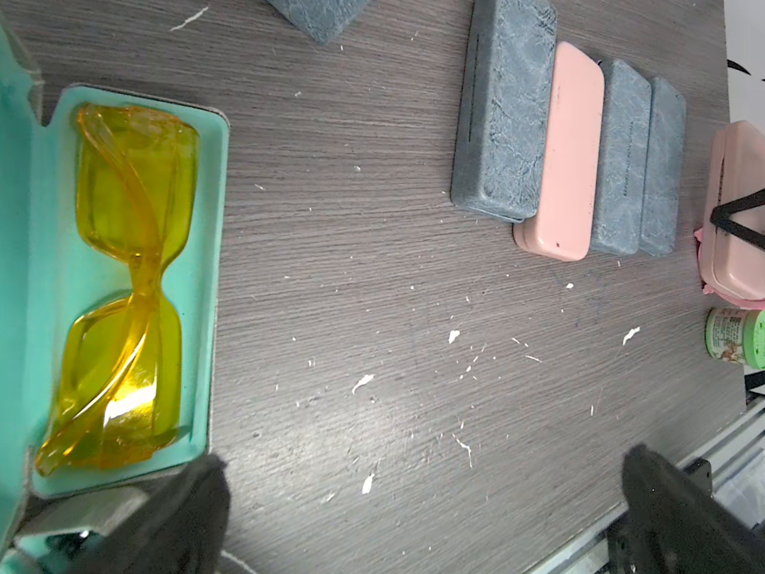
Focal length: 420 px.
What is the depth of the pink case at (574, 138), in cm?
34.9
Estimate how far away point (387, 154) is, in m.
0.278
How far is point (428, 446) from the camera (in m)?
0.292
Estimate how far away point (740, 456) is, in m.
0.572
